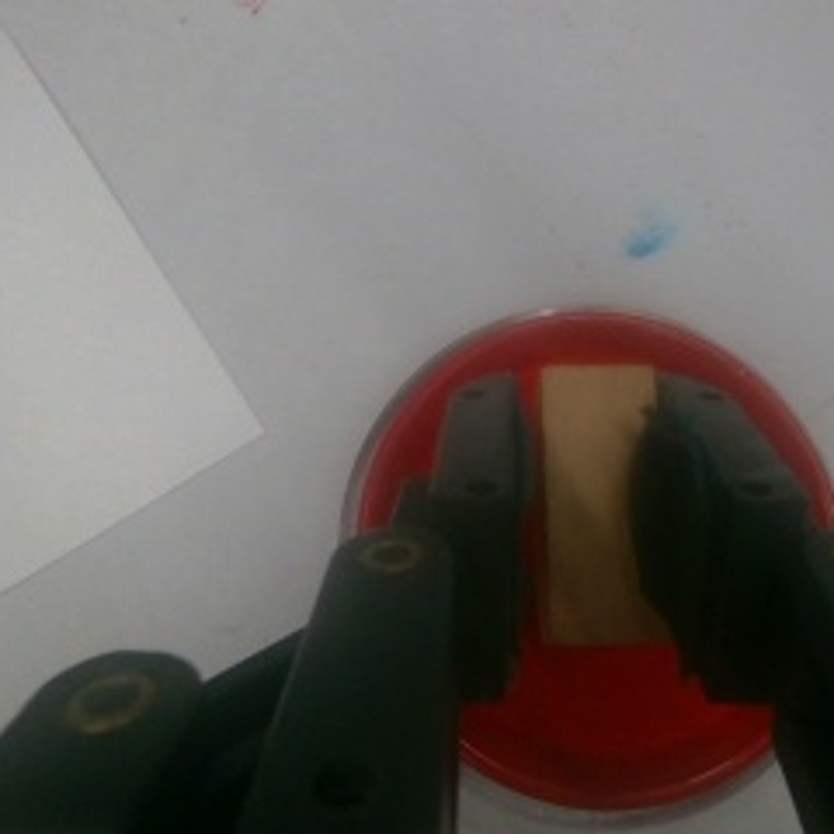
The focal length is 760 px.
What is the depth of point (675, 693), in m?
0.11
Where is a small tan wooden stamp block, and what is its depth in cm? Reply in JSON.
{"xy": [595, 505], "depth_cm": 9.4}
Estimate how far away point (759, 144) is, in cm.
15.9
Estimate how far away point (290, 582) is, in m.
0.12
